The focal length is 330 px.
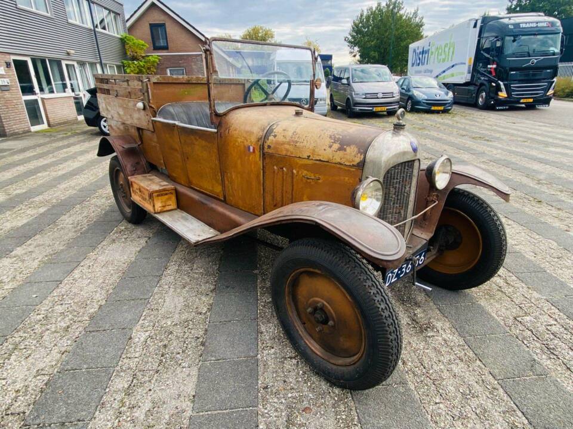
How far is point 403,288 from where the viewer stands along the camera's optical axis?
288cm

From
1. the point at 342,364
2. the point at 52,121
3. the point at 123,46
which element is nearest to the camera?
the point at 342,364

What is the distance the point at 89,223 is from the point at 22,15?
11.1m

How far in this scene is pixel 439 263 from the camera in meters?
2.90

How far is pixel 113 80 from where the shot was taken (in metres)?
4.40

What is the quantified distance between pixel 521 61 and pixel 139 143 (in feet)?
46.9

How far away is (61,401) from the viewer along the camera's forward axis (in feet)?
6.18

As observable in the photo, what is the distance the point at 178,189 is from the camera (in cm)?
358

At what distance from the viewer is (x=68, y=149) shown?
872 cm

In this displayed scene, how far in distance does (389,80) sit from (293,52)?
10332 millimetres

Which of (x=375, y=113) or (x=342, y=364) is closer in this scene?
(x=342, y=364)

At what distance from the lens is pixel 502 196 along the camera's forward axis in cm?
251

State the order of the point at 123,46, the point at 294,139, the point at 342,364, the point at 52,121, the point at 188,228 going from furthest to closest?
the point at 123,46 → the point at 52,121 → the point at 188,228 → the point at 294,139 → the point at 342,364

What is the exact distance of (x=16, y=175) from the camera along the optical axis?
256 inches

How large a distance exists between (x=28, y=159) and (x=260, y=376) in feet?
28.0

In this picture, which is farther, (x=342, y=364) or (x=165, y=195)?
(x=165, y=195)

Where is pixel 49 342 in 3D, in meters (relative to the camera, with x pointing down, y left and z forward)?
(0.90, 1.67, 2.32)

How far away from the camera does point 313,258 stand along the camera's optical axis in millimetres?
1856

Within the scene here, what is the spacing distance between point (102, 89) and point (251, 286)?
3.64m

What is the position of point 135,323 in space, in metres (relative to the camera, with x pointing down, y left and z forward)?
(0.83, 1.14, 2.51)

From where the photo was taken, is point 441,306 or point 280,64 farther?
point 280,64

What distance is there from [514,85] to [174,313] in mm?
15208

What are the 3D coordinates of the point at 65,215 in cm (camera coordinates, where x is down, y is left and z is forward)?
(1, 306, 458)
